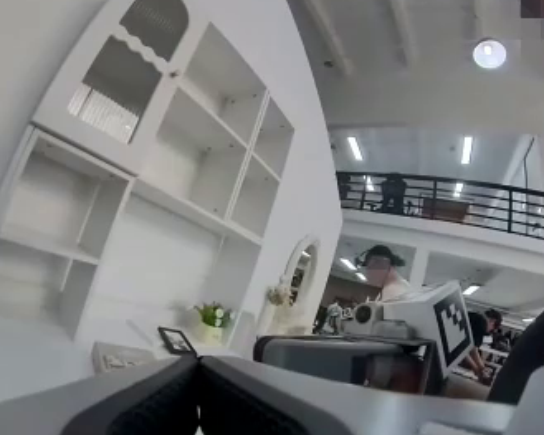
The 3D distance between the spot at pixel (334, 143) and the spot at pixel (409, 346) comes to 228.0 in.
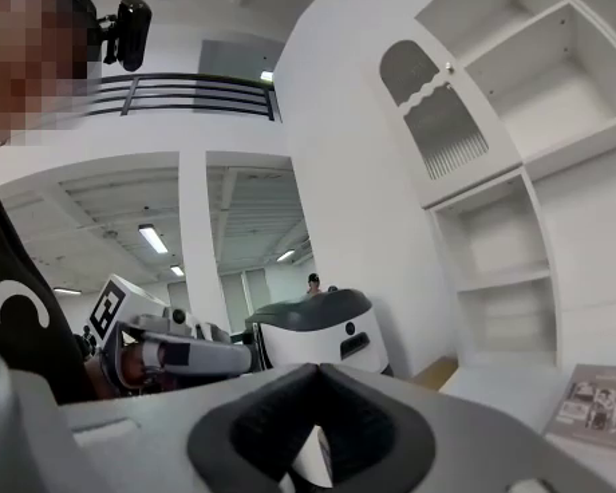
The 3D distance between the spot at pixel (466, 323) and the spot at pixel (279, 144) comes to 82.1 in.
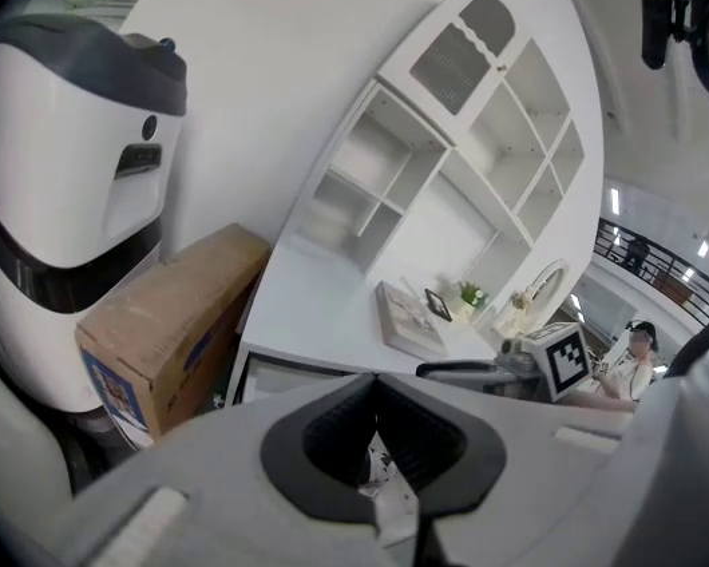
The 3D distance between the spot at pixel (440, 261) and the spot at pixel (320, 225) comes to 25.6 in.
